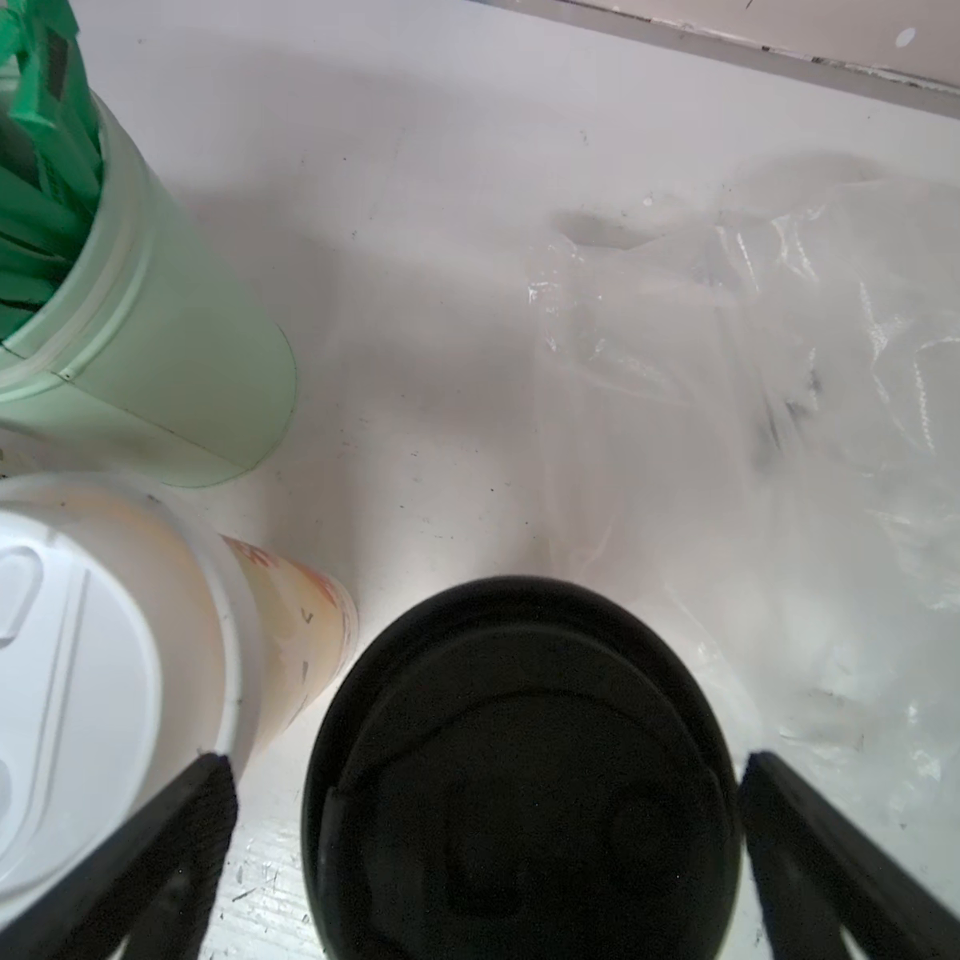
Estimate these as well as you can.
What is the black lid at x=522, y=822's position relative to the fingertips, in the tool frame?
Answer: 0.5 centimeters to the right / 0.8 centimeters down / 0.1 centimeters back
